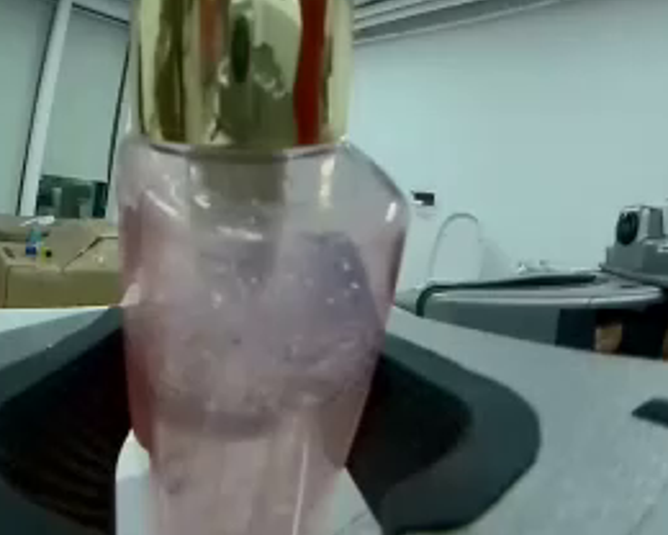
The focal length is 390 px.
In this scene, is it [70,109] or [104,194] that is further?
[104,194]

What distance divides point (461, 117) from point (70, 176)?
3580 millimetres

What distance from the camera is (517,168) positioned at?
114.82 inches

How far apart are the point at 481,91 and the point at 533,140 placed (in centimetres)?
56.4

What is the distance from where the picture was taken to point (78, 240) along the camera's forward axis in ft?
6.564

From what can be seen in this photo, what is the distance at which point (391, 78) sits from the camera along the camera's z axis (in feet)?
11.040

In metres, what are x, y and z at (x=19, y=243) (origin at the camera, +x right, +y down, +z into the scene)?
(-2.025, -0.013, 2.067)

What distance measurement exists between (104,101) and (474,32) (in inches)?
139.34

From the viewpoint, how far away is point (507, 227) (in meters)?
3.009

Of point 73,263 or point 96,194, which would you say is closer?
point 73,263

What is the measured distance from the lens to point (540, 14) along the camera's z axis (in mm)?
2603

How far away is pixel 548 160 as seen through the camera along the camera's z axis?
278.7 centimetres

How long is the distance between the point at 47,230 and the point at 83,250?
69.7 centimetres

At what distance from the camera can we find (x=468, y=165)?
312.3 cm

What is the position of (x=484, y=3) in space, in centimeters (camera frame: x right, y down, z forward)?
(137.5, -200.5, 274.0)

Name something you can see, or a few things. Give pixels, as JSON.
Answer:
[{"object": "bottle", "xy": [250, 366]}]

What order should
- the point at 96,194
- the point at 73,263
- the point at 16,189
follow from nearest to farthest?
the point at 73,263 → the point at 16,189 → the point at 96,194

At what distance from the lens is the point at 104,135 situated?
10.543ft
